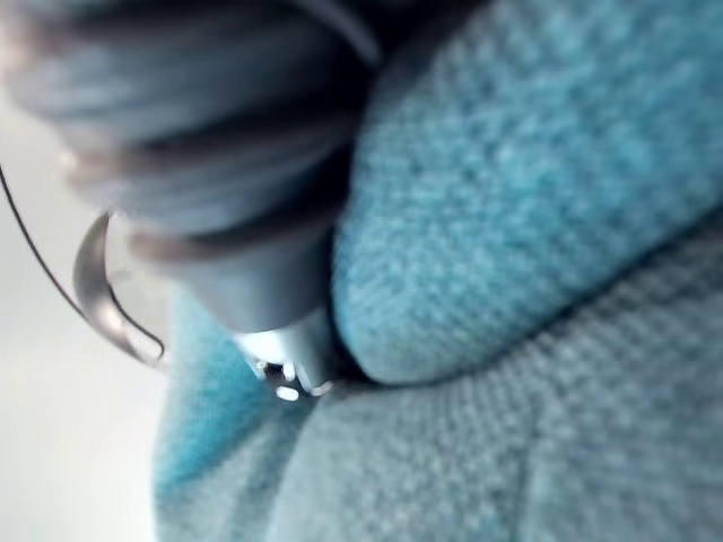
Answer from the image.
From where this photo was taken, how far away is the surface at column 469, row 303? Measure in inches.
2.4 inches.

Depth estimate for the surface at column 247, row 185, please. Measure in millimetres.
58 millimetres.

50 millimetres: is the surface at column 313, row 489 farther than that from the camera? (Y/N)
Y.

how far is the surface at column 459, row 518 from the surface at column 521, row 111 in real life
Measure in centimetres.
6.6 centimetres.

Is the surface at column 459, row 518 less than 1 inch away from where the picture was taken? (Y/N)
N.

